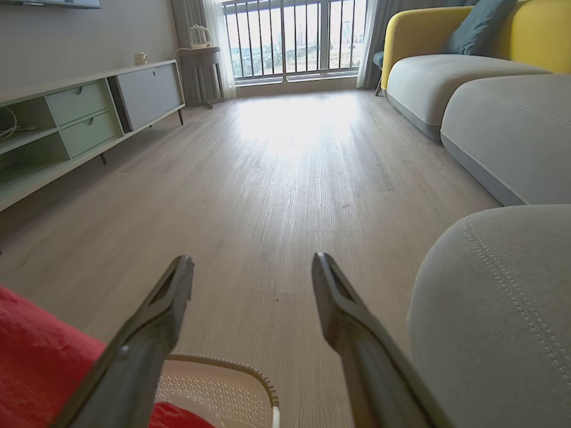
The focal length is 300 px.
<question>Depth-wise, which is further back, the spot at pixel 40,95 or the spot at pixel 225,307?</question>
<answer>spot at pixel 40,95</answer>
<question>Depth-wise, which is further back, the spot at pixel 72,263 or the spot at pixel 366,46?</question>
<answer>spot at pixel 366,46</answer>
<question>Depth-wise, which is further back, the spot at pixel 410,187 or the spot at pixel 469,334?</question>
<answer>spot at pixel 410,187</answer>
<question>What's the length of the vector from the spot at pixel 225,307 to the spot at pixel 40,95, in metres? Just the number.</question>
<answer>1.233</answer>
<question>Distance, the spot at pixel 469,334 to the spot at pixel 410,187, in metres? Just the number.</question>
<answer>0.995</answer>
